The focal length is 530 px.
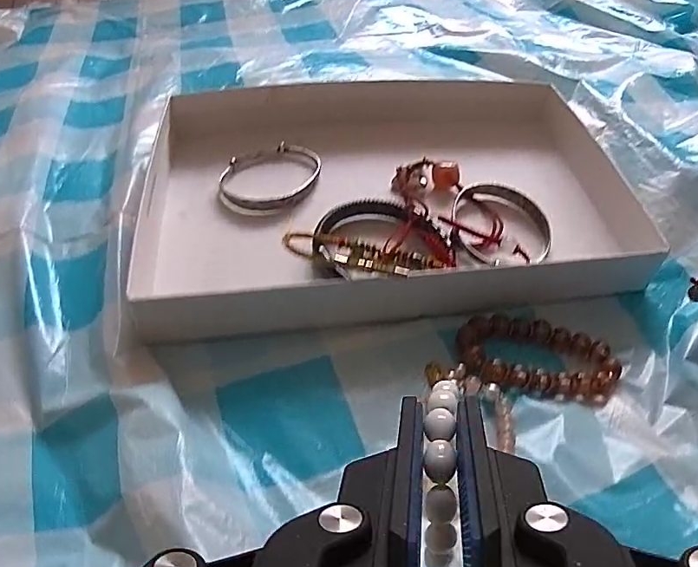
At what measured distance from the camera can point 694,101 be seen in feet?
1.349

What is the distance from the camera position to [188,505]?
0.184 metres

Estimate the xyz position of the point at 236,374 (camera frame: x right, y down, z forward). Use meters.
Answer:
(-0.053, 0.042, 0.245)

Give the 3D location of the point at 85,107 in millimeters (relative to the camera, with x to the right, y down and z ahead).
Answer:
(-245, -157, 427)

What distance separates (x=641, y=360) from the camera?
0.253 m

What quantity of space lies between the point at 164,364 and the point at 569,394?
19.5cm

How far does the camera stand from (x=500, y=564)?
0.233 ft

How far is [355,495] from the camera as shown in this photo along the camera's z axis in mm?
91

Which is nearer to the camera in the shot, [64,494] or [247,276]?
[64,494]

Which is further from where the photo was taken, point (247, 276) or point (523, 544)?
point (247, 276)

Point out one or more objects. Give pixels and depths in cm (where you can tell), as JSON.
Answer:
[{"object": "white bead bracelet", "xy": [440, 452]}, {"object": "white shallow tray", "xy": [227, 305], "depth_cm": 24.2}, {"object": "pale peach bead bracelet", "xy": [502, 422]}, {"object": "brown bead bracelet", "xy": [548, 357]}]

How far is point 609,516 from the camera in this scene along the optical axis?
18.3 cm

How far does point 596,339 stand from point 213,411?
0.652 ft

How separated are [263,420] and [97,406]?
0.079 m

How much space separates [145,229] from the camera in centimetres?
27.7

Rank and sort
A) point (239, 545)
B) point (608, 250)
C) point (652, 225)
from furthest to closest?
point (608, 250) > point (652, 225) > point (239, 545)

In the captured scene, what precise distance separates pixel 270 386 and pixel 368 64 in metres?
0.333

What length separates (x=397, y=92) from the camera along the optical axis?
14.51 inches
